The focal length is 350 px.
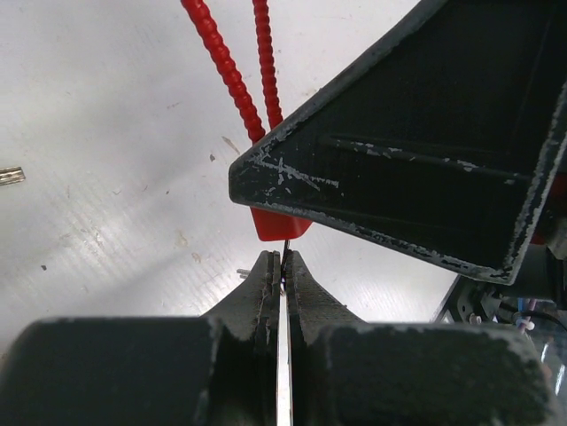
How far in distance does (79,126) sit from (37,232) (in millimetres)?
54

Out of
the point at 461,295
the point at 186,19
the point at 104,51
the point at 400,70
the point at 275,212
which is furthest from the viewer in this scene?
the point at 461,295

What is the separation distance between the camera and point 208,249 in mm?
203

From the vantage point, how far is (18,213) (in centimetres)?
15.1

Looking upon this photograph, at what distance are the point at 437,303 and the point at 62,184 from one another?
326 millimetres

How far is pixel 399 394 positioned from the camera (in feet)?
0.097

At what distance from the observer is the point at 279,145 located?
0.099 metres

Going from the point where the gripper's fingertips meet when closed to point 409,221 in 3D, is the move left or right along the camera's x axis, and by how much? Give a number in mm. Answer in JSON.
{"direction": "right", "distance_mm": 32}

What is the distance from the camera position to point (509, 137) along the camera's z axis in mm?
75

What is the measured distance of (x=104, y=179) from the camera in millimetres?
174

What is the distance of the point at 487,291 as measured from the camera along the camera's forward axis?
0.386m

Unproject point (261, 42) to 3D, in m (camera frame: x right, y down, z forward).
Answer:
(-0.008, -0.063, 0.125)

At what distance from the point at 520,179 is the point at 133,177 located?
0.557 ft

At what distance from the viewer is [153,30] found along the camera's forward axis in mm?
195

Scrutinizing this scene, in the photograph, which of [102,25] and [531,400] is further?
[102,25]

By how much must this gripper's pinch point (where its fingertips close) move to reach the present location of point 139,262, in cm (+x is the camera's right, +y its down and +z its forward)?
(-7.5, 0.6, 3.0)

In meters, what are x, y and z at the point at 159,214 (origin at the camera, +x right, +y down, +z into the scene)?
(-0.067, -0.001, 0.188)

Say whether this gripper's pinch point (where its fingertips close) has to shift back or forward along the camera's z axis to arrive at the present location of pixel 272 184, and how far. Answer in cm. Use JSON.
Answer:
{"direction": "back", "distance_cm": 4.5}

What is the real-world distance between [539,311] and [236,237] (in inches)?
15.96

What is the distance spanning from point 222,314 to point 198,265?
124 millimetres

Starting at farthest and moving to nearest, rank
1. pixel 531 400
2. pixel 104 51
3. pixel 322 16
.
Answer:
1. pixel 322 16
2. pixel 104 51
3. pixel 531 400

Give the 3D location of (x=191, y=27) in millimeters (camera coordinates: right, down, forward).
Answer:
(-56, -115, 210)

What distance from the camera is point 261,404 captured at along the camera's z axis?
6.6 cm

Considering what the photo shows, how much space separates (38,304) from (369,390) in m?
0.171

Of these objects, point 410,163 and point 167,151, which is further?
point 167,151

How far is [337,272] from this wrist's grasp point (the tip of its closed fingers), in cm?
12.3
